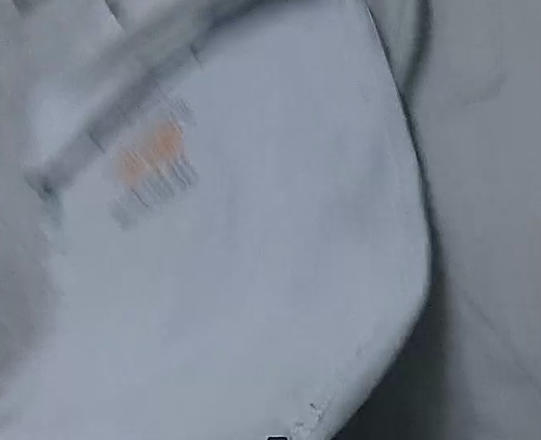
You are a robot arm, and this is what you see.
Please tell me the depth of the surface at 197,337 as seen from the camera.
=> Close to 25.7 centimetres.
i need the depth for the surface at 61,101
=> Approximately 45.4 centimetres.
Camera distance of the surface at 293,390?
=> Looks like 20.1 centimetres.
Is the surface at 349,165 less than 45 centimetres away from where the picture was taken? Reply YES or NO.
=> YES
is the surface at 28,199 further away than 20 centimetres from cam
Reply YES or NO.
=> YES
